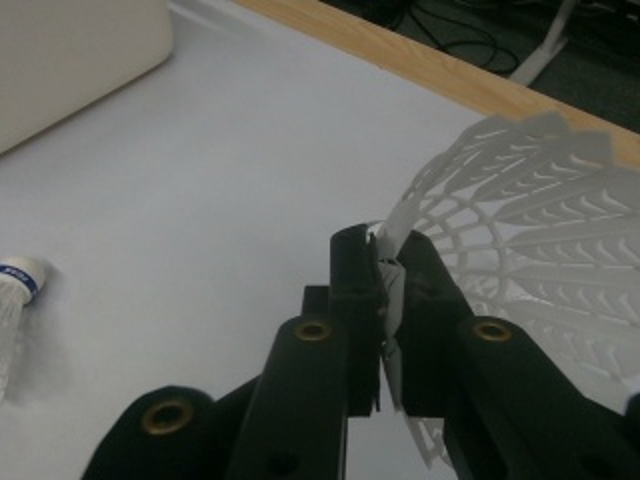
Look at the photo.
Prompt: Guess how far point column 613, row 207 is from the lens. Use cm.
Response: 13 cm or so.

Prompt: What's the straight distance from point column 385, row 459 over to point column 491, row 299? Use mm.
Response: About 109 mm, straight-line.

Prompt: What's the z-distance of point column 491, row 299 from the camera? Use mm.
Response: Roughly 167 mm from the viewpoint.

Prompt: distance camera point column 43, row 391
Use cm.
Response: 24 cm.

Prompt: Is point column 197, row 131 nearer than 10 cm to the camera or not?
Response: nope

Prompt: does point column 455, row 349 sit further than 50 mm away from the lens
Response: yep

